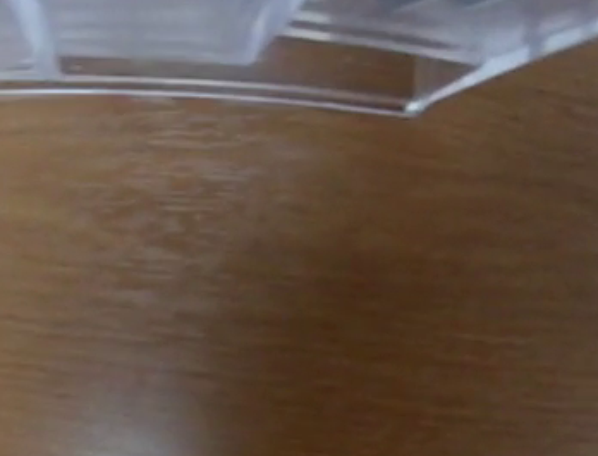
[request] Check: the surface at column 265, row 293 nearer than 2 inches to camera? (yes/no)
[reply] No.
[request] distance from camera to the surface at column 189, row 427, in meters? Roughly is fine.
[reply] Around 0.12 meters.
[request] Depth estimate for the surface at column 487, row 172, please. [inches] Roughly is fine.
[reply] Around 4 inches.
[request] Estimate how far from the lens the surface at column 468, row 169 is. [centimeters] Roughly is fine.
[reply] Around 11 centimeters.
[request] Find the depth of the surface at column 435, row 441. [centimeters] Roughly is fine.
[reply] Around 11 centimeters.
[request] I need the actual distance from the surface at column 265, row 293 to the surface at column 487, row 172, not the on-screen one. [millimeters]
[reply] Around 41 millimeters.
